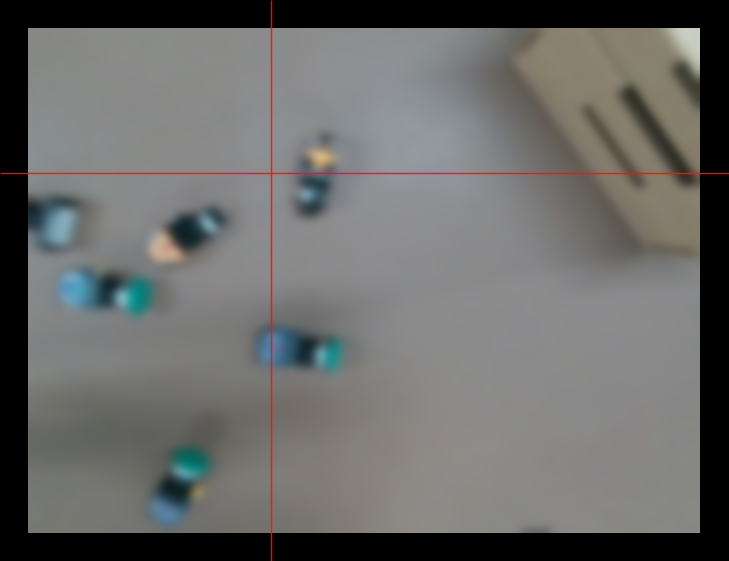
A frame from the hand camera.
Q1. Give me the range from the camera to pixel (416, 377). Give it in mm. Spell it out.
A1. six hundred thirty-eight millimetres

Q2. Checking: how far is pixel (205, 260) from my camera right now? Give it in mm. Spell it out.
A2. six hundred twenty-three millimetres

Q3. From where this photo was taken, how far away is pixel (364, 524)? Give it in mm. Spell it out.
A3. six hundred fifty-eight millimetres

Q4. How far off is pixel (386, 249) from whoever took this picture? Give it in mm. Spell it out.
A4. six hundred twenty-three millimetres

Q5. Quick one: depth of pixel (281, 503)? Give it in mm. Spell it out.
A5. six hundred fifty-four millimetres

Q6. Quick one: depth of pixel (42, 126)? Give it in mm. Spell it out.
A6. six hundred eight millimetres

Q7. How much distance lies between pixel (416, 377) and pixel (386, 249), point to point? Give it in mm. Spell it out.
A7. one hundred thirty-eight millimetres

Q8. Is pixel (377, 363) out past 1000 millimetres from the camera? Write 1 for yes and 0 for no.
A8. 0

